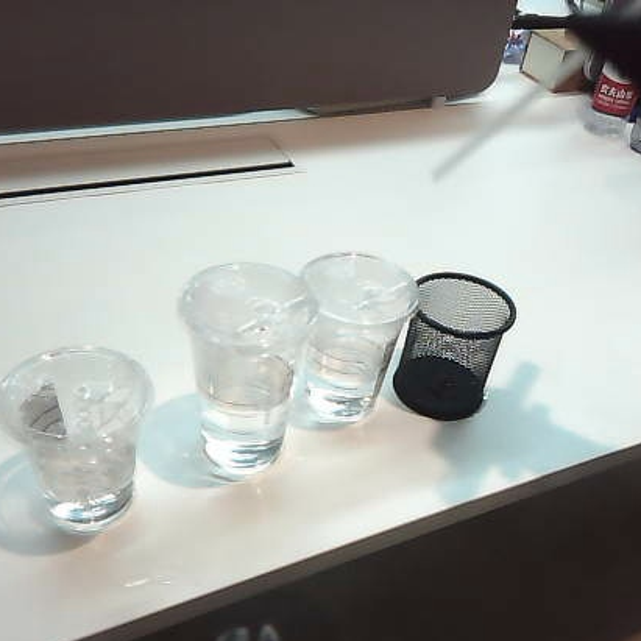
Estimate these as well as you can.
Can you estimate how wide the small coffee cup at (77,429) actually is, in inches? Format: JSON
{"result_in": 3.3}

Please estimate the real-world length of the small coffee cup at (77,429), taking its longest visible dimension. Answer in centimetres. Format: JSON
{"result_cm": 12.0}

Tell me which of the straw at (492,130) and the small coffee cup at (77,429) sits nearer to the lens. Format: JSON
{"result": "small coffee cup"}

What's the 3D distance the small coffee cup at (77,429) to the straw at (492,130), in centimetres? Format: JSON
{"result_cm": 90.3}

